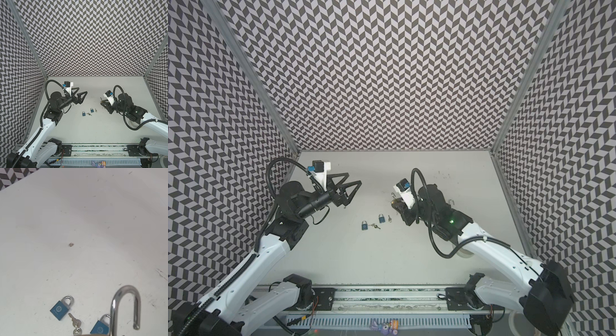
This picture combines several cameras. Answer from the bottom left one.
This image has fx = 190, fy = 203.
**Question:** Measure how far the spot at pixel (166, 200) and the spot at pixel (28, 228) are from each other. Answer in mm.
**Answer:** My estimate is 348mm.

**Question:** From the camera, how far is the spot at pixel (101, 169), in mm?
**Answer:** The depth is 584mm.

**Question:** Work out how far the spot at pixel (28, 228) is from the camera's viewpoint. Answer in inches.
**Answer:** Maybe 18.7in.

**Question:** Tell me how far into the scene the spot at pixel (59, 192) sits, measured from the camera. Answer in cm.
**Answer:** Somewhere near 54.2cm.

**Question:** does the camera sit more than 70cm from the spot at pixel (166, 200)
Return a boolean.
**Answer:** false

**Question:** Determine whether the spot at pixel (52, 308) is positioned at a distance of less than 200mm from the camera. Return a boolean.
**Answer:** false

